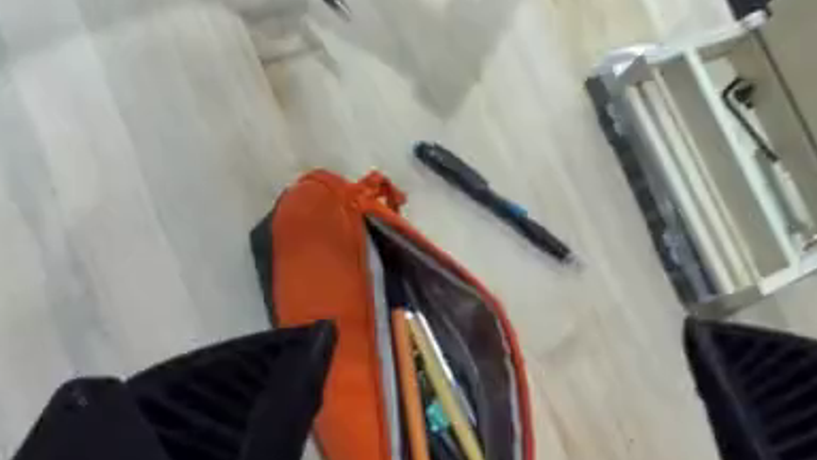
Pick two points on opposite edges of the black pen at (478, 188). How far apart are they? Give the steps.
Real span ≈ 13.3 cm
Opposite edges: (417, 143), (572, 259)
Span in pixels = √((572 − 417)² + (259 − 143)²) = 194 px
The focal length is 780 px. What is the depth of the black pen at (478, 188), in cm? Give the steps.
Distance from the camera = focal length × real span / span in pixels = 780 × 13.3 / 194 = 53.5 cm
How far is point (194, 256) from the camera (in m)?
0.459
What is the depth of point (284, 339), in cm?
16.5
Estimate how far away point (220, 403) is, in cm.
14.6
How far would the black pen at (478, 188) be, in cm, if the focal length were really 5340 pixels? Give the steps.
Distance from the camera = focal length × real span / span in pixels = 5340 × 13.3 / 194 = 366.1 cm
